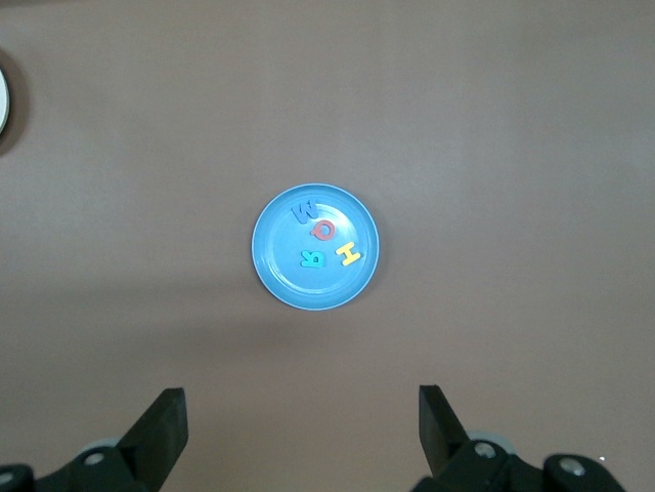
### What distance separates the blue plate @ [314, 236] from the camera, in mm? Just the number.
633

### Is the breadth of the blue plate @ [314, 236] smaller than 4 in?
no

